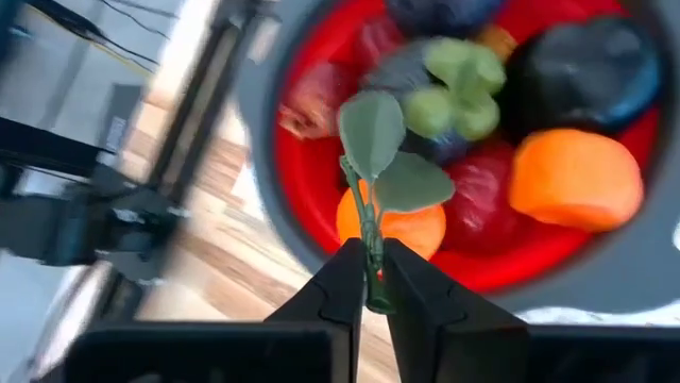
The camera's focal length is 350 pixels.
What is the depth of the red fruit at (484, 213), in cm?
16.4
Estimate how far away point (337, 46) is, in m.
0.218
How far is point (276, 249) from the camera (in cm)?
43.3
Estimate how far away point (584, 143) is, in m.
0.121
